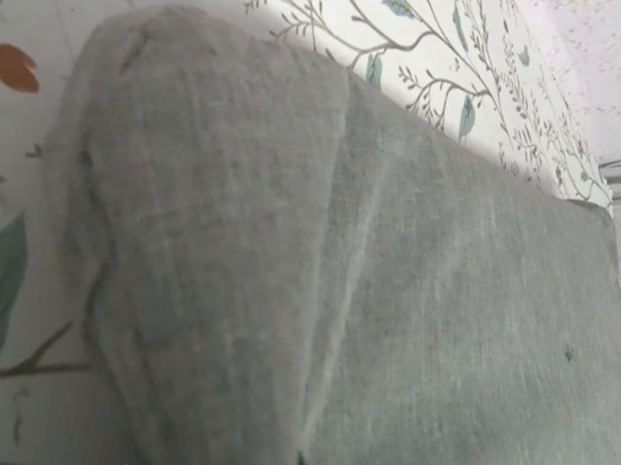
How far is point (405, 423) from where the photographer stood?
0.489 feet

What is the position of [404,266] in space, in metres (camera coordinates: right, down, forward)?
(0.025, 0.008, 0.169)

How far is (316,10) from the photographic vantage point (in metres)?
0.191

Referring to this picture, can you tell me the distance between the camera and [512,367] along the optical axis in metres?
0.226

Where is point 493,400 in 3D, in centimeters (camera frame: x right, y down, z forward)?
(5.8, 5.0, 20.3)

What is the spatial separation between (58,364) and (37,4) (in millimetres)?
66

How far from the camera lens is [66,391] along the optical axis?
107mm

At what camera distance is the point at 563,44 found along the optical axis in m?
0.475

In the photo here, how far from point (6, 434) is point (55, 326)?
1.8 cm

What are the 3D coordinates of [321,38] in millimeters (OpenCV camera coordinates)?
(3, -64, 192)

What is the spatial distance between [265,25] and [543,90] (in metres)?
0.341

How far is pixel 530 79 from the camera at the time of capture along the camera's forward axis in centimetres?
41.9

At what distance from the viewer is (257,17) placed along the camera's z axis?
16.2cm

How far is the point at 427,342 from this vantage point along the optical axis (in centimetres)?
16.7

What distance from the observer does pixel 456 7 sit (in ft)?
1.003
